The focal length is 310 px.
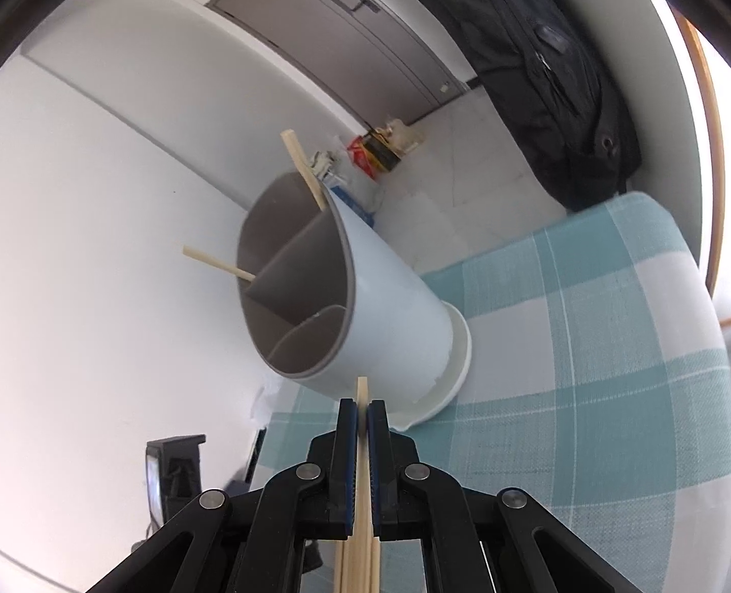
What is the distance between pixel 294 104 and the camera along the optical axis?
187.3 cm

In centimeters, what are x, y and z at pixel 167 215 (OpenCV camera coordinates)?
(-77.9, -34.1, 103.1)

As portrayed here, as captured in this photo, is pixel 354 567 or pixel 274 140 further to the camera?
pixel 274 140

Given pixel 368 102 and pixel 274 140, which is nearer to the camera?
pixel 274 140

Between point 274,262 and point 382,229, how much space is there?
4.175 ft

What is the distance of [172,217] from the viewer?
1.045 m

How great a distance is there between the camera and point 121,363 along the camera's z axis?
0.772 meters

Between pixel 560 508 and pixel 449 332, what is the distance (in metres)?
0.136

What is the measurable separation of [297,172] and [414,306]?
4.43 inches

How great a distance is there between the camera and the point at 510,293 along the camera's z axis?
230mm

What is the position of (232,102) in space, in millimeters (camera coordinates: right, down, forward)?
(-768, -1160, 1459)

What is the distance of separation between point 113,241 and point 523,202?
140.1cm

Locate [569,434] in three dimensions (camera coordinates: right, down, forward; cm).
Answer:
(11.6, 7.5, 13.6)

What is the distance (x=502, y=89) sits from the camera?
0.274 metres

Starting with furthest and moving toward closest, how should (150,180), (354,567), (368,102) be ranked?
(368,102)
(150,180)
(354,567)

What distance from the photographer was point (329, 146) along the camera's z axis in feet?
6.581

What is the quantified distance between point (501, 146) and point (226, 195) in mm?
1235

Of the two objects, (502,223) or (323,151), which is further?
(323,151)

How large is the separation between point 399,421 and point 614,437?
0.475ft

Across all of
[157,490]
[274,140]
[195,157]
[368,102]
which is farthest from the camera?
[368,102]

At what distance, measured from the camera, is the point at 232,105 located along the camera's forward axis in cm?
145.5

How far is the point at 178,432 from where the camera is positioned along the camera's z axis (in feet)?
2.755

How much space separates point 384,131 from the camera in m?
1.806
